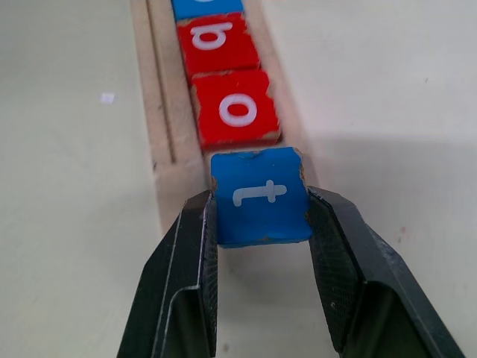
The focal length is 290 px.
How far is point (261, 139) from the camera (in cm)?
11.2
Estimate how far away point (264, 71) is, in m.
0.12
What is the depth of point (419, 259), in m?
0.10
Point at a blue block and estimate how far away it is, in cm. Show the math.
Pixel: (261, 192)
Opposite edges: (256, 151), (265, 243)
Size in pixels = √((265 - 256)² + (243 - 151)²) = 92 px
Actual size ≈ 3.1 cm
Depth = focal length × actual size / size in pixels = 290 × 3.1 / 92 = 9.8 cm
